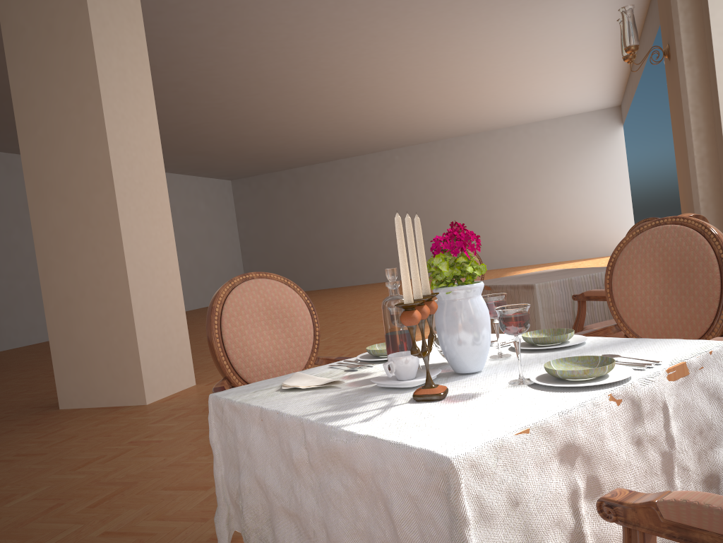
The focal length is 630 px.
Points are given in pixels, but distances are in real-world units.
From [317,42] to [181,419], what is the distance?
250 inches

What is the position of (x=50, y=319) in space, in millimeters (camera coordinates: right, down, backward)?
(-2566, 336, -5165)

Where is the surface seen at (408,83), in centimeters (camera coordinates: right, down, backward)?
(88, -366, -1171)

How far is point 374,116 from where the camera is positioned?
1417 cm

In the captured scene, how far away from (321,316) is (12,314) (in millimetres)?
6720

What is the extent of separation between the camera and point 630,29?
3.89m

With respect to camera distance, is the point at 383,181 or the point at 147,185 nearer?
the point at 147,185

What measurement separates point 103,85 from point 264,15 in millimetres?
3421

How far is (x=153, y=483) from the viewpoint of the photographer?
2.96 metres

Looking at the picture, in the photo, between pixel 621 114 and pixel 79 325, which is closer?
pixel 79 325

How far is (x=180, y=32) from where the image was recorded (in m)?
7.87

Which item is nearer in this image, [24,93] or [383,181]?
[24,93]

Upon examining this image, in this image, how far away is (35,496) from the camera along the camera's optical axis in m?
3.00

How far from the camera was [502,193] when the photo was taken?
18.1m

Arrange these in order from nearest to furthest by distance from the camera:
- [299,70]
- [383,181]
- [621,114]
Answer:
[299,70] < [621,114] < [383,181]

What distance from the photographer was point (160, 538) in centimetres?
232

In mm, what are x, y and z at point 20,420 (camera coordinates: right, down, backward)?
(-2700, 1117, -4962)

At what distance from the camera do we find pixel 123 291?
489cm

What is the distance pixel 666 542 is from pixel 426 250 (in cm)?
1810

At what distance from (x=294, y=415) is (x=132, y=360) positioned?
13.8 feet

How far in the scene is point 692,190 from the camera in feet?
12.3

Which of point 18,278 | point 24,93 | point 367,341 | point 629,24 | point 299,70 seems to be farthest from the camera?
point 18,278

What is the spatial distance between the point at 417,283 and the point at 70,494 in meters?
2.60
